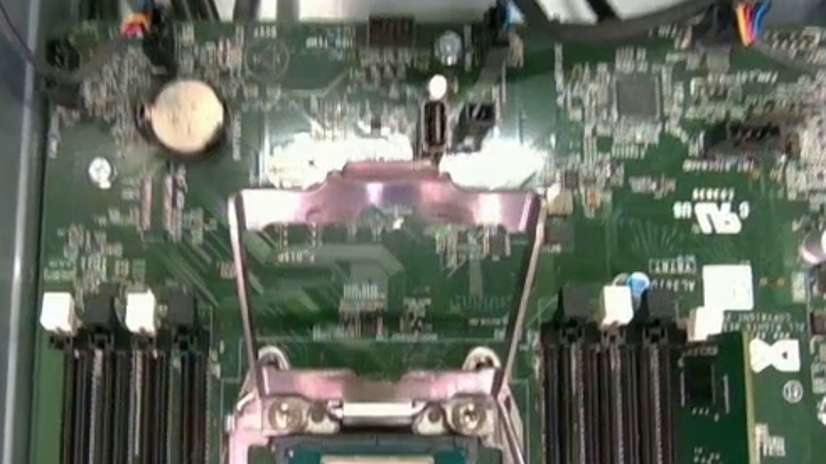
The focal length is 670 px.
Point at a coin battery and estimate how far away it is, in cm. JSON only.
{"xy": [186, 113], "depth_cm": 17.8}
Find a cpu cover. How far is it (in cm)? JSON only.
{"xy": [385, 193], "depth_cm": 12.5}
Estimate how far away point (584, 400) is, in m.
0.172
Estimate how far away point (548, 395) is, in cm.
17.3
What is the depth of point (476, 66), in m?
0.185
